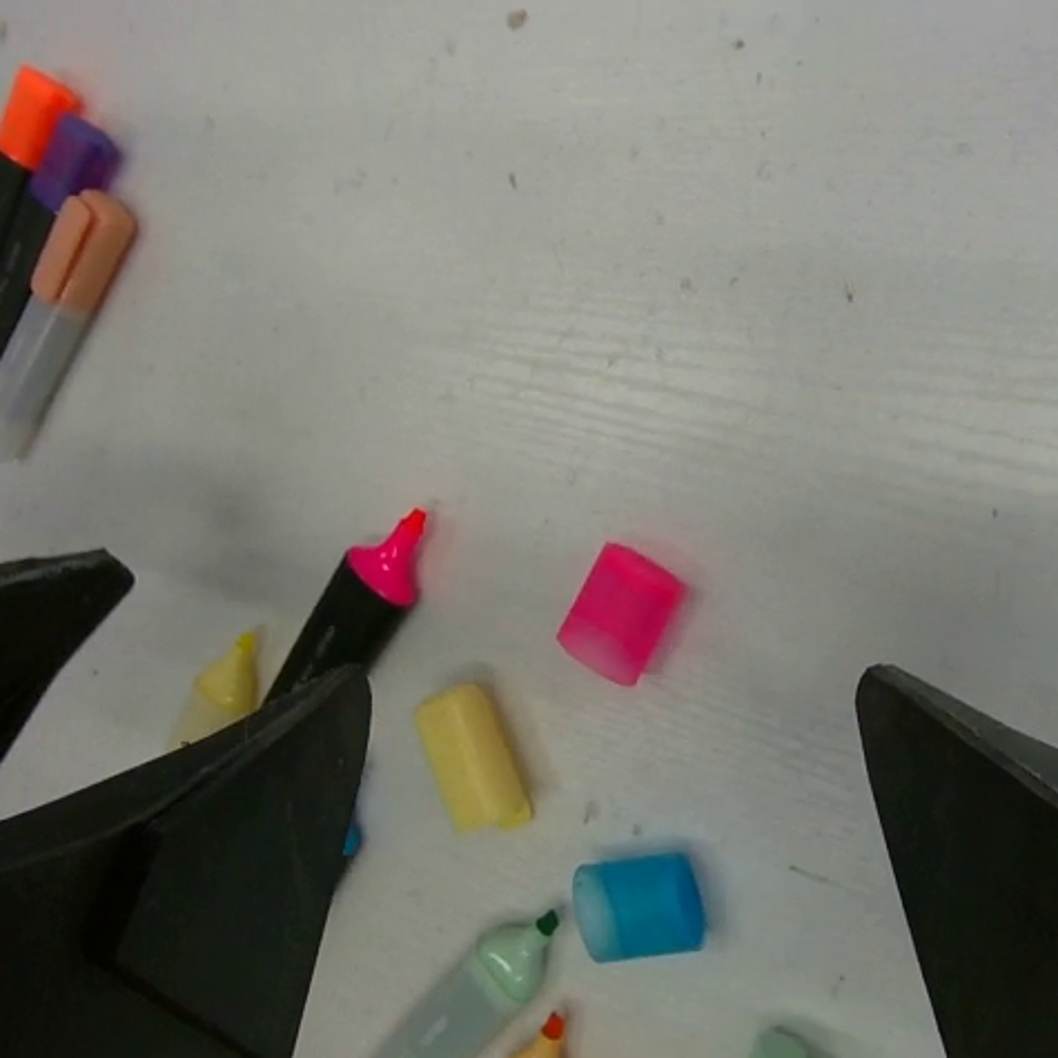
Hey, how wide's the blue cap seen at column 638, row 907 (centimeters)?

3.5

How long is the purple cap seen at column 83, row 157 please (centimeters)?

3.5

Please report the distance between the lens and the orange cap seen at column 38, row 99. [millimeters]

330

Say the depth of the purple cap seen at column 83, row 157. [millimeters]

321

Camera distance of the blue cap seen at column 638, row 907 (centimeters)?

23.0

